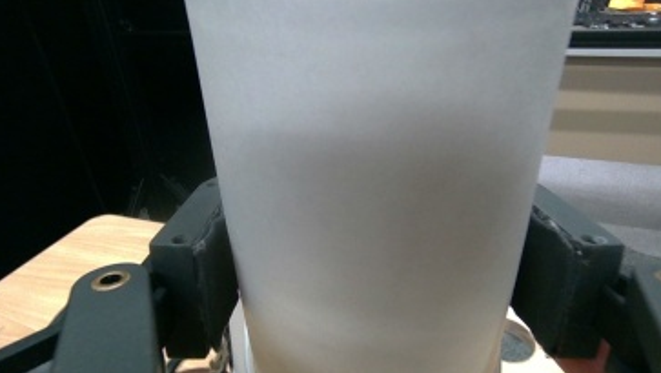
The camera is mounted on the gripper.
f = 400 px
I'd like the distance from the camera to the white paper cup near (377, 142).
A) 33 millimeters B) 46 millimeters
Answer: B)
Is point (370, 348) or is point (164, 70) the farther one from the camera?
A) point (370, 348) B) point (164, 70)
Answer: B)
how much further back is point (135, 82) compared to point (361, 368)
A) 1211 millimeters B) 2329 millimeters
Answer: A)
What's the 3D distance point (623, 339) to the white paper cup near (377, 142)?
A) 54 millimeters B) 28 millimeters C) 8 millimeters D) 15 millimeters
Answer: A)
For this image, determine the depth of point (195, 261).
A) 67 millimeters B) 36 millimeters
Answer: A)
Distance from camera to point (139, 299): does it exceed 40 millimeters?
A) Yes B) No
Answer: A)
How far from point (370, 348) is point (164, 70)?
A) 1361 millimeters B) 2290 millimeters
Answer: A)
does point (623, 339) sit further than 100 millimeters away from the lens
A) Yes B) No
Answer: B)
